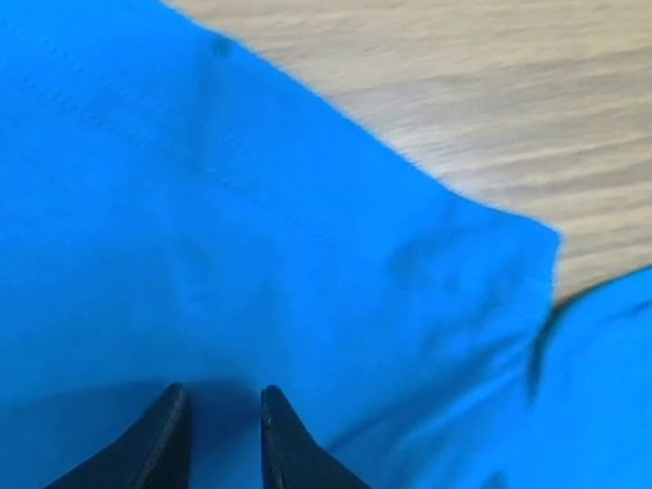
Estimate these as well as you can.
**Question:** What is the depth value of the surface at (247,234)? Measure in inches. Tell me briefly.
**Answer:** That's 5.7 inches.

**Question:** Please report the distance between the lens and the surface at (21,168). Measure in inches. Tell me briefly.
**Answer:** About 5.1 inches.

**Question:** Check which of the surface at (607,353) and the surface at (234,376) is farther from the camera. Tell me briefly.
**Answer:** Probably the surface at (607,353).

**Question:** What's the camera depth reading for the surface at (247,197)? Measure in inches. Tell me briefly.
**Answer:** It's about 5.7 inches away.

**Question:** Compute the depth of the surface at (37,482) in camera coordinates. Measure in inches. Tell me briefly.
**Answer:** The depth is 5.2 inches.

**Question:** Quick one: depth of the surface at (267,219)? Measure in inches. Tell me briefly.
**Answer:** It's roughly 5.8 inches from the lens.

